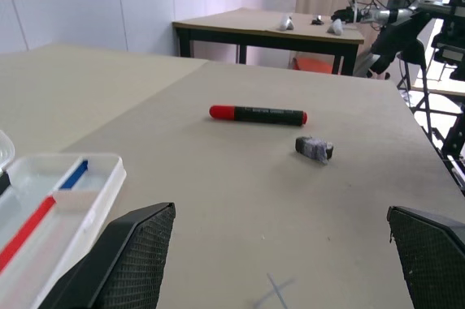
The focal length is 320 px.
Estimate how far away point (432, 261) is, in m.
0.079
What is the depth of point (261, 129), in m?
0.405
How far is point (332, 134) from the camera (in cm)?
40.7
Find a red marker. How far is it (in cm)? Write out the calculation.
Location: (257, 115)
Edges: (209, 111), (307, 119)
Apparent size = √((307 − 209)² + (119 − 111)²) = 98 px
Physical size ≈ 12.9 cm
Distance = focal length × physical size ÷ apparent size = 320 × 12.9 ÷ 98 = 42.1 cm
